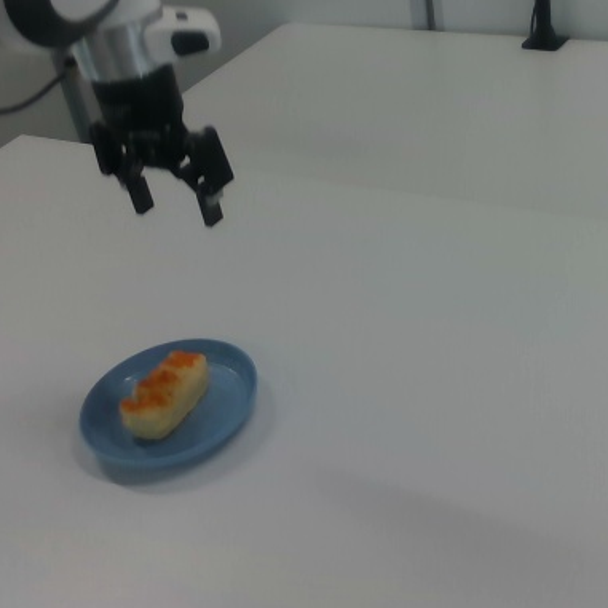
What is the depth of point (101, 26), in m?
0.837
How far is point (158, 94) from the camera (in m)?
0.885
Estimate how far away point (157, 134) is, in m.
0.914
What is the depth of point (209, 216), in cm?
95.0
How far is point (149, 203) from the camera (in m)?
1.006
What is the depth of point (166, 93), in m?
0.891
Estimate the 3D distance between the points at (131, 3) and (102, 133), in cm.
16.6
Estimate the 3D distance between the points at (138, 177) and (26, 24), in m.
0.270
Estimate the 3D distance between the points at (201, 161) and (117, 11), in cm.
15.4
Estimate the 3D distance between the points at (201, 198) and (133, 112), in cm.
10.7
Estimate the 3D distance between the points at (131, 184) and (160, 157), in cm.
8.1
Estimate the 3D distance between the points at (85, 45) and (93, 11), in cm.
7.8
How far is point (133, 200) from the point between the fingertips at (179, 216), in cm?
5.1
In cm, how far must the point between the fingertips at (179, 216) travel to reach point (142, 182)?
5.3
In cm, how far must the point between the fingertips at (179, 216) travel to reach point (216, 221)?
5.6
